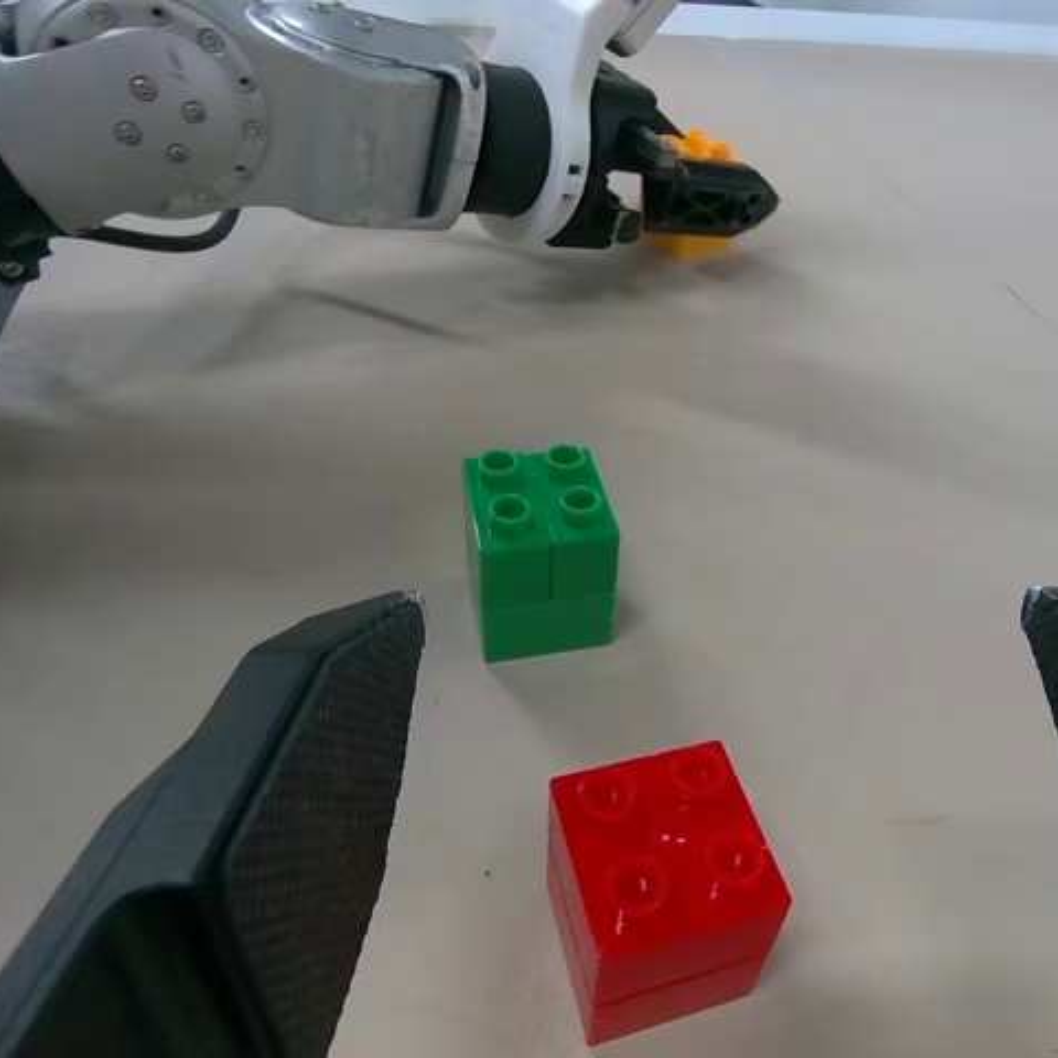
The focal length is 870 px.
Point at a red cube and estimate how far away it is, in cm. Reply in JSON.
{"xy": [668, 882], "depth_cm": 13.9}
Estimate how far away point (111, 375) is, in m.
0.28
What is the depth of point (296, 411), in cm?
27.3
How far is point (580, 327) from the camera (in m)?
0.32
